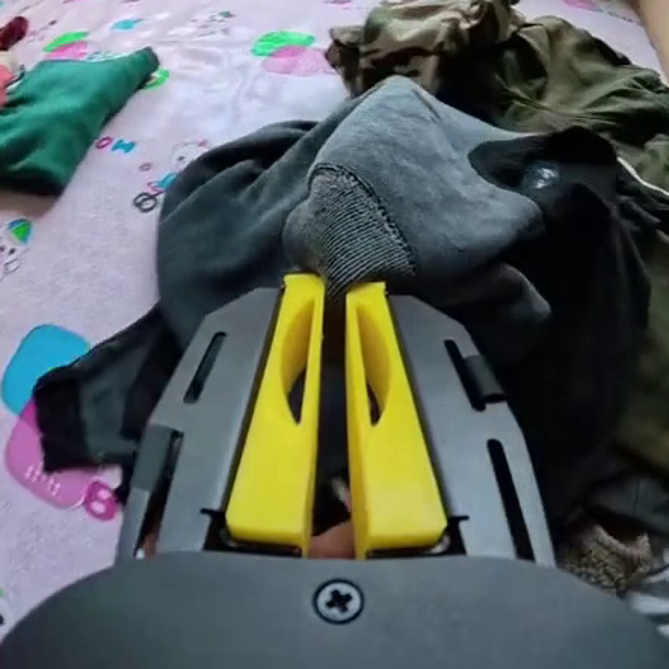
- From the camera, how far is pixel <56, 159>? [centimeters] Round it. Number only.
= 60
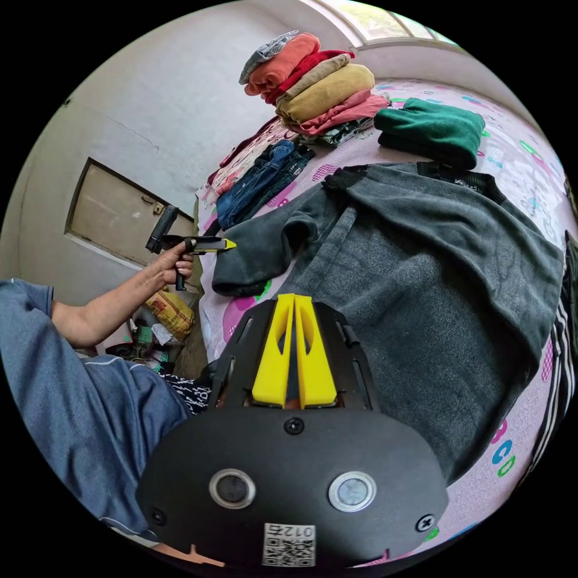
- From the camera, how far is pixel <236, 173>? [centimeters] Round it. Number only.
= 91
